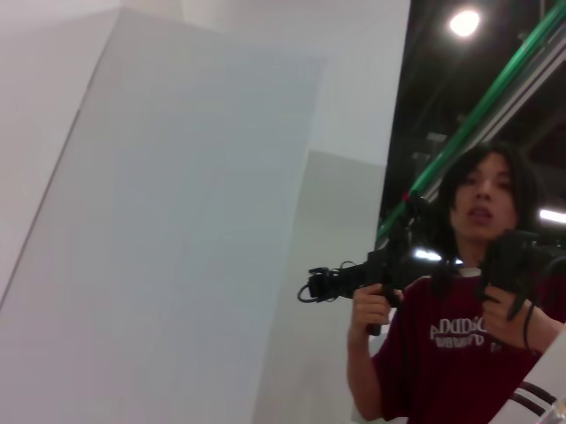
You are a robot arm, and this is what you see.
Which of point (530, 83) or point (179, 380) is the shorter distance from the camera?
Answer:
Point (179, 380).
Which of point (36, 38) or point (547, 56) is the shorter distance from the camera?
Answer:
Point (36, 38).
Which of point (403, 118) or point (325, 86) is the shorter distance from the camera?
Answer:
Point (325, 86).
